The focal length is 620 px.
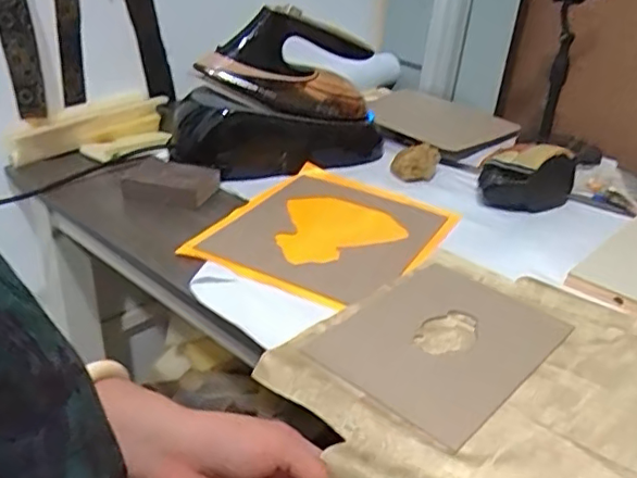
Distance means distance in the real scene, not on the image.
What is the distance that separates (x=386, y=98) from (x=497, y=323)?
549 mm

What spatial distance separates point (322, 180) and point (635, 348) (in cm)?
40.4

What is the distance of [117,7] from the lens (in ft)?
2.768

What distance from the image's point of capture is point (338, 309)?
561mm

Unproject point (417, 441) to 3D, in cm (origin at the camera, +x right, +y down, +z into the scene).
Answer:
(7.0, 14.2, 43.5)

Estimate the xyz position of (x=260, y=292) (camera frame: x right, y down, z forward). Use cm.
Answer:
(-5.4, 5.0, 57.5)

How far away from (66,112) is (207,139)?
0.641 ft

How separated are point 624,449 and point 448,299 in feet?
0.638

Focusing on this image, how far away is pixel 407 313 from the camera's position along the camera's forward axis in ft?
1.845

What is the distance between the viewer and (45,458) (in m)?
0.249

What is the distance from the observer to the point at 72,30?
816 mm

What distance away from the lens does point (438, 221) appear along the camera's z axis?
28.46 inches

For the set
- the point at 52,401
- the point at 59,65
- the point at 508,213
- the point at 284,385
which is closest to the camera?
the point at 52,401

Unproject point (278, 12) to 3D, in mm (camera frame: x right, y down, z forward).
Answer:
(-48, -275, 755)

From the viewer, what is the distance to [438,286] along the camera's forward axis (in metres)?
0.598

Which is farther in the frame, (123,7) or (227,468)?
(123,7)

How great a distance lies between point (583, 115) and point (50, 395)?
2.901 feet

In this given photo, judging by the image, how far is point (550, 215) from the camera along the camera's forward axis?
72.3 cm

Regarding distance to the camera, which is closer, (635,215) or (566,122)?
(635,215)

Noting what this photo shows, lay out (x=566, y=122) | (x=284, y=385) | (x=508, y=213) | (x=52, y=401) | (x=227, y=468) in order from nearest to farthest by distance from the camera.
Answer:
(x=52, y=401)
(x=227, y=468)
(x=284, y=385)
(x=508, y=213)
(x=566, y=122)

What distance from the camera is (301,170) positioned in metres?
0.788

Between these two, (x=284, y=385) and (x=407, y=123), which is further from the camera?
(x=407, y=123)

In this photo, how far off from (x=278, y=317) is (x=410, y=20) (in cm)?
65.6
